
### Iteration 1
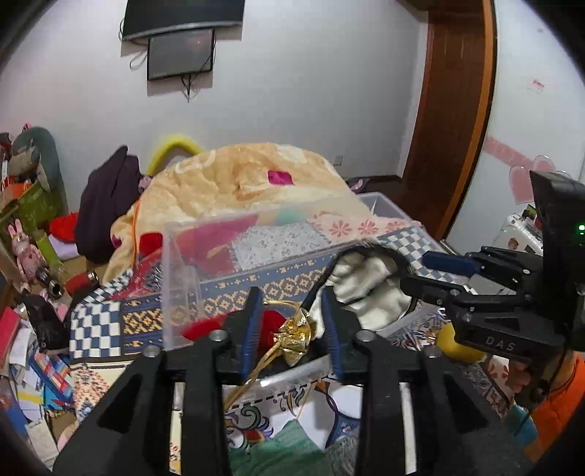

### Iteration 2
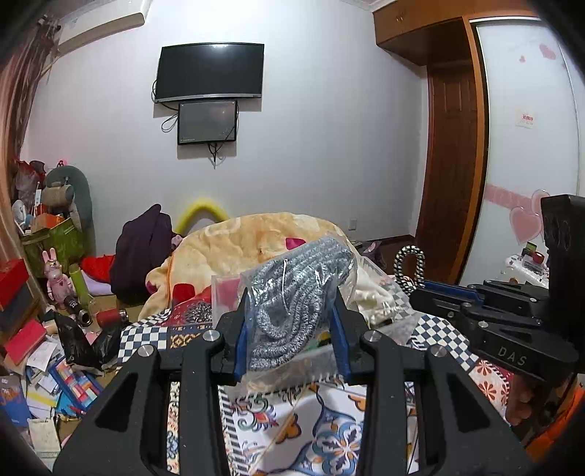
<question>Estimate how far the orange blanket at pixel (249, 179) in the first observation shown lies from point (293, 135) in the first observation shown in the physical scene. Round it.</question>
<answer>Looks like 1.0 meters.</answer>
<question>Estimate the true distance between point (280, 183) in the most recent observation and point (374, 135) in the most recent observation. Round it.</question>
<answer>1.0 meters</answer>
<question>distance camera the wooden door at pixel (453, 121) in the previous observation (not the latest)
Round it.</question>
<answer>1.4 meters or so.</answer>
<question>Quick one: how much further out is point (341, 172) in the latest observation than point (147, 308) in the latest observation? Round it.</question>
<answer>Point (341, 172) in the latest observation sits 1.3 meters further back.</answer>
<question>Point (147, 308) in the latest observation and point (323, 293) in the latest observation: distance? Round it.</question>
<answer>I'd say 0.6 meters.</answer>
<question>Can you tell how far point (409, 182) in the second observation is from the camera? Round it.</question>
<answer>About 2.1 meters from the camera.</answer>
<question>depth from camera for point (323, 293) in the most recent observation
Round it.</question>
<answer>Approximately 0.1 meters.</answer>
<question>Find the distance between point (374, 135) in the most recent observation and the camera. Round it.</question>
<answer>It's 1.8 meters away.</answer>
